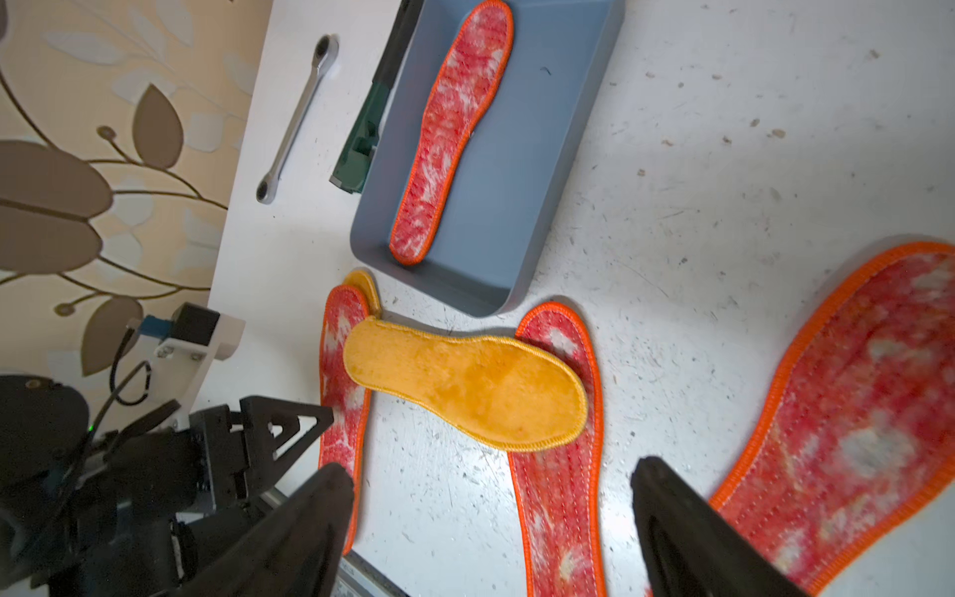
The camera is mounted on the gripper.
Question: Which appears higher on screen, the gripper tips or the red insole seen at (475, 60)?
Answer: The red insole seen at (475, 60)

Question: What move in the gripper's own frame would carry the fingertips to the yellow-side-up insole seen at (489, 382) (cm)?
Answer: Right: 0.2 cm, down: 8.8 cm and forward: 14.2 cm

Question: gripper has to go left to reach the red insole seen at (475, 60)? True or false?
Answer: True

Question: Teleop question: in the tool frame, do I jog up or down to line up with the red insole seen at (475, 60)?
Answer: Up

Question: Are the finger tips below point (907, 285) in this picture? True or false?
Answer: True

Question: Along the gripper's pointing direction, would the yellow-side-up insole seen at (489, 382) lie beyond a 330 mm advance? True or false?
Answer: False

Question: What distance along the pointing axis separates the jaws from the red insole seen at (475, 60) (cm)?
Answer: Roughly 30.5 cm

